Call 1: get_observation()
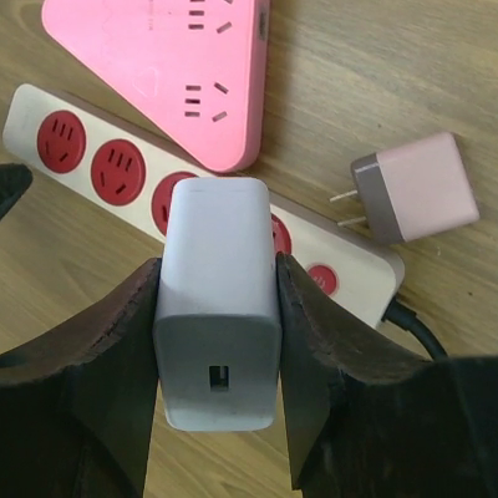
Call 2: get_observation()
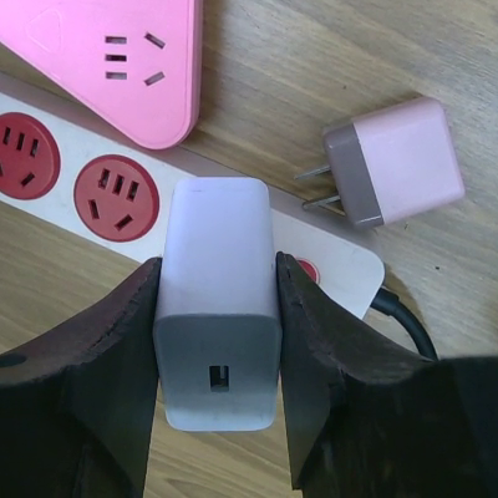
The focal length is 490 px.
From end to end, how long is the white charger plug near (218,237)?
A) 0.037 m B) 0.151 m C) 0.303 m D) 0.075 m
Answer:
D
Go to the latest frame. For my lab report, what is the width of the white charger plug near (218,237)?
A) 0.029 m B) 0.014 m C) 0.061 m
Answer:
A
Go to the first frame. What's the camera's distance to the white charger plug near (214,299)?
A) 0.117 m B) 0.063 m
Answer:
A
